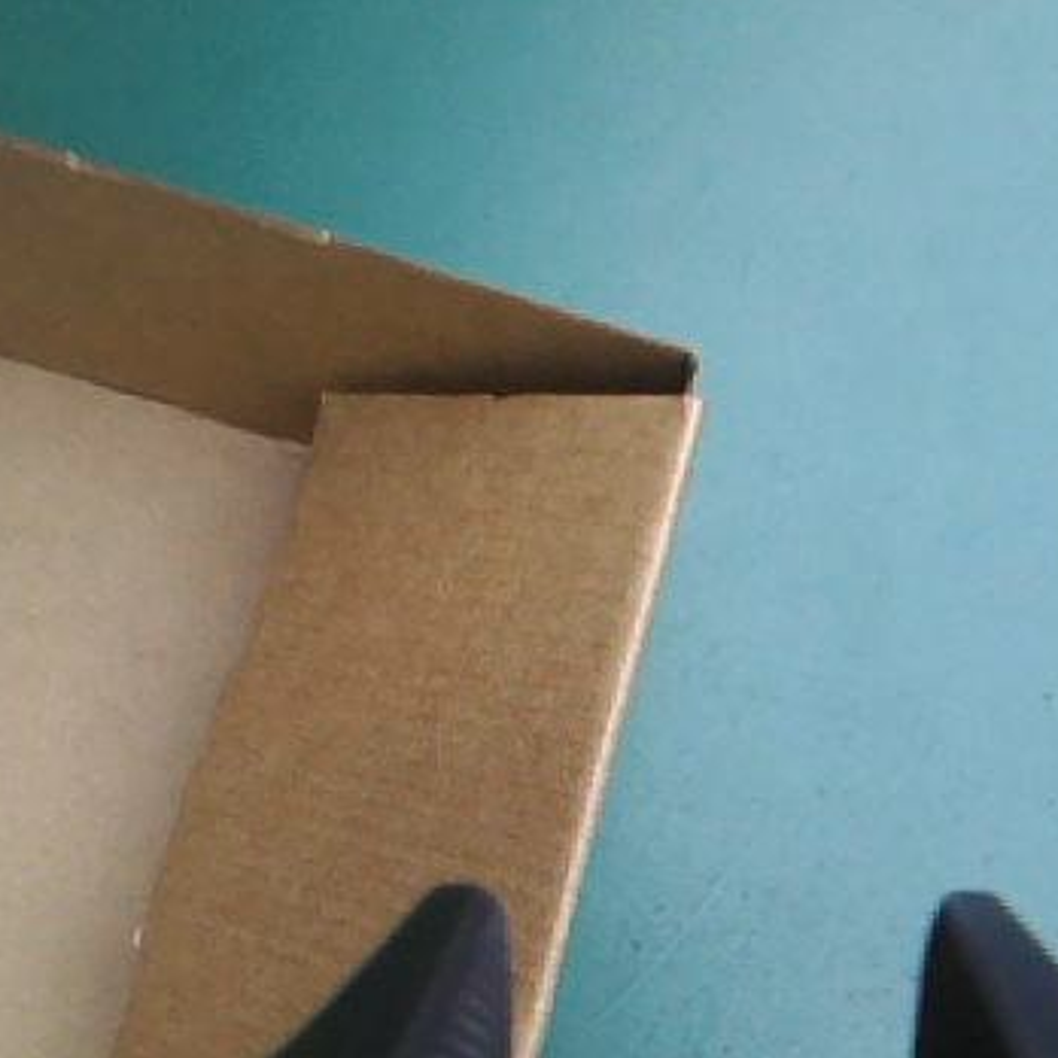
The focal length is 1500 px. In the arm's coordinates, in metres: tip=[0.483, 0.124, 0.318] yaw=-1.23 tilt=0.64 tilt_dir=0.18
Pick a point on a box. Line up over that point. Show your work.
Box: pixel (430, 664)
Spot straight below the gripper: (575, 1009)
Gap right in the image ≈ -0.034 m
Gap up in the image ≈ 0.062 m
Image right, in the arm's axes = (cos(yaw), sin(yaw)) = (cos(-1.23), sin(-1.23)) = (0.334, -0.942)
Image up, in the arm's axes = (-sin(yaw), cos(yaw)) = (0.942, 0.334)
Move = gap right * image right + gap up * image up = -0.034 * (0.334, -0.942) + 0.062 * (0.942, 0.334) = (0.047, 0.053) m
Target = tip + move = (0.483, 0.124) + (0.047, 0.053) = (0.530, 0.177) m
Distance to move = sqrt(0.047^2 + 0.053^2) = 0.071 m
Already lined up (within 0.02 m)? 0.071 >= 0.02, so no
